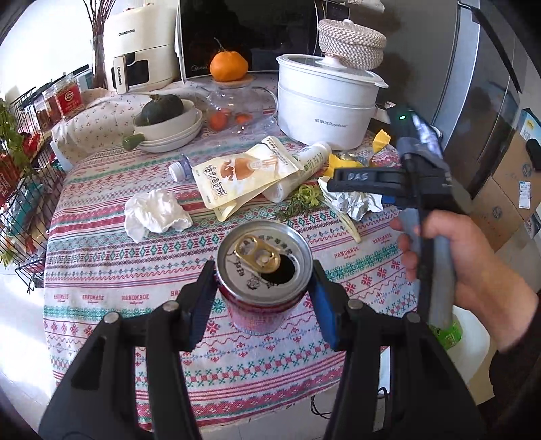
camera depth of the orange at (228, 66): 337 mm.
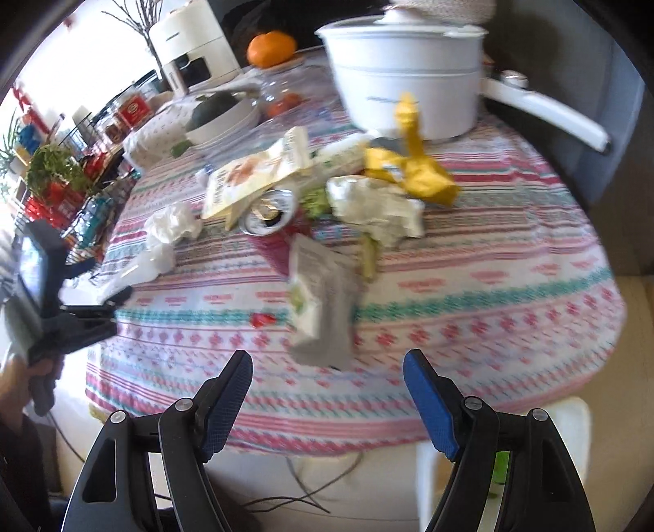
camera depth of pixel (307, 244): 190 mm.
